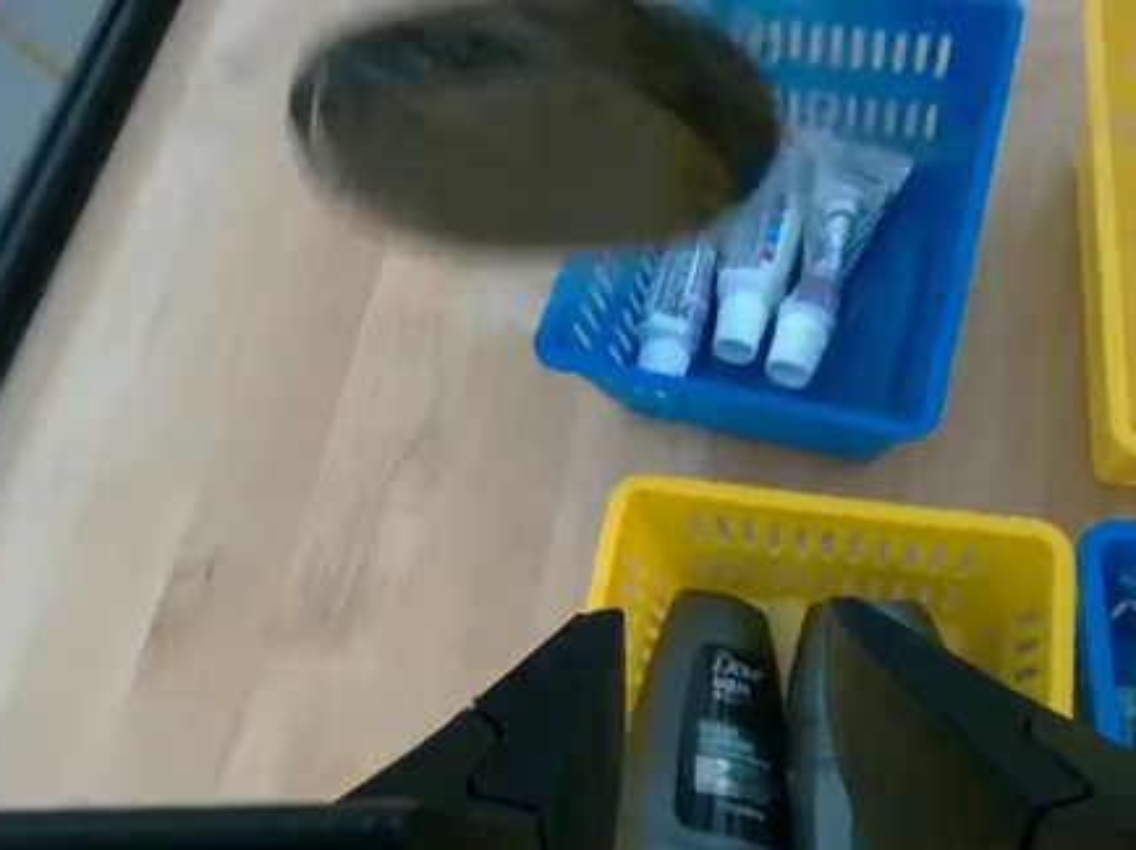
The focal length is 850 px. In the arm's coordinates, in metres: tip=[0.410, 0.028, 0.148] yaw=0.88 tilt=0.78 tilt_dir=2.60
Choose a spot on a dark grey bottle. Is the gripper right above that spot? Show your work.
Dark grey bottle: at (700, 822)
Going straight down, the gripper lands at: (752, 743)
Gap right in the picture: about -0.012 m
Gap up in the picture: about -0.019 m
Picture right, in the arm's axes = (cos(yaw), sin(yaw)) = (cos(0.88), sin(0.88)) = (0.637, 0.771)
Picture up, in the arm's axes = (-sin(yaw), cos(yaw)) = (-0.771, 0.637)
Move = gap right * picture right + gap up * picture up = -0.012 * (0.637, 0.771) + (-0.019) * (-0.771, 0.637) = (0.007, -0.021) m
Target = tip + move = (0.410, 0.028) + (0.007, -0.021) = (0.417, 0.007) m
Length of the move = sqrt(0.007^2 + (-0.021)^2) = 0.022 m
Lined up (within 0.02 m)? 0.022 >= 0.02, so no
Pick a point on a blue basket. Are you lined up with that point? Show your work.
Blue basket: at (891, 74)
Going straight down, the gripper lands at: (752, 743)
Gap right in the picture: about 0.060 m
Gap up in the picture: about 0.216 m
Picture right, in the arm's axes = (cos(yaw), sin(yaw)) = (cos(0.88), sin(0.88)) = (0.637, 0.771)
Picture up, in the arm's axes = (-sin(yaw), cos(yaw)) = (-0.771, 0.637)
Move = gap right * picture right + gap up * picture up = 0.060 * (0.637, 0.771) + 0.216 * (-0.771, 0.637) = (-0.128, 0.184) m
Target = tip + move = (0.410, 0.028) + (-0.128, 0.184) = (0.282, 0.212) m
Length of the move = sqrt((-0.128)^2 + 0.184^2) = 0.224 m
Lined up (within 0.02 m)? 0.224 >= 0.02, so no
